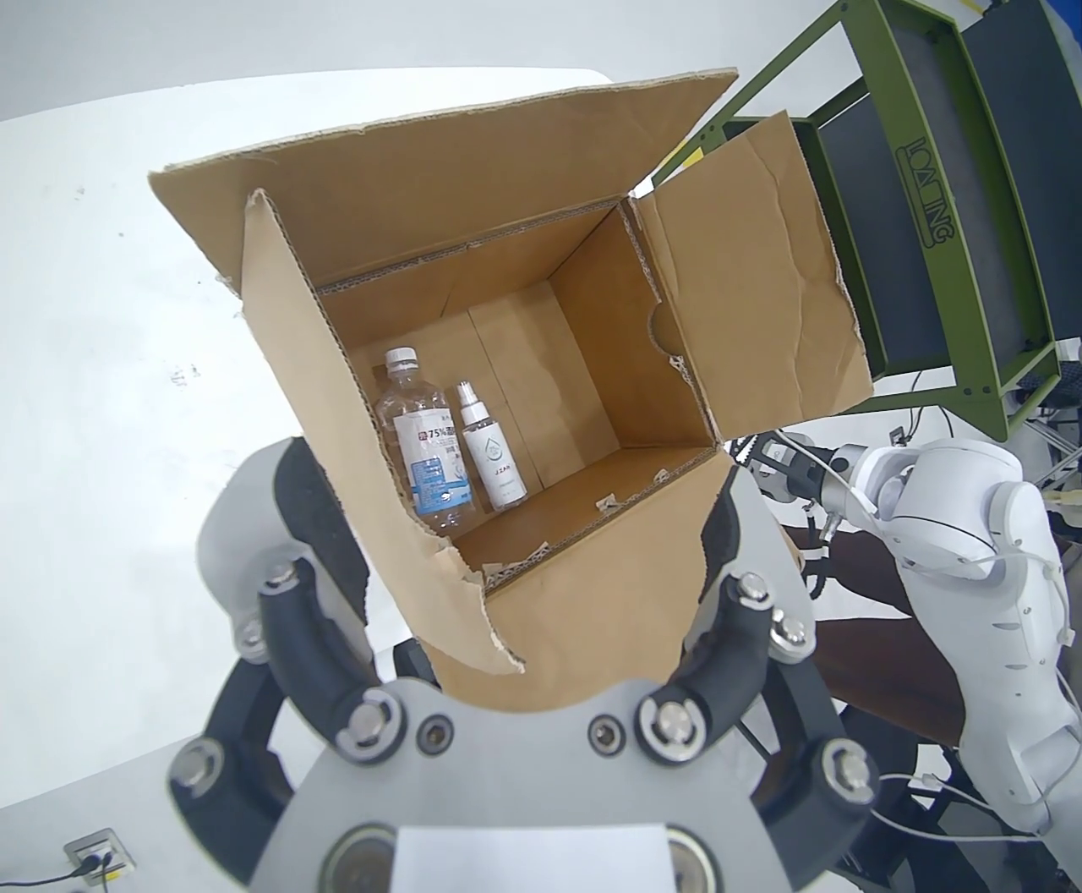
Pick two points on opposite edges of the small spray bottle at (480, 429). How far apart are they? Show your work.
Physical span ~ 14.1 cm
Edges: (460, 382), (513, 505)
Span in the image = sqrt((513 - 460)**2 + (505 - 382)**2) = 134 px
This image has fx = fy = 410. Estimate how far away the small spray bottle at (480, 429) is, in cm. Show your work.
Depth = focal length * physical span / span in the image = 410 * 14.1 / 134 = 43.1 cm
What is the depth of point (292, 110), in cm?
38.9
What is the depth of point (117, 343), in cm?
33.6
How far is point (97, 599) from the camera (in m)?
0.326
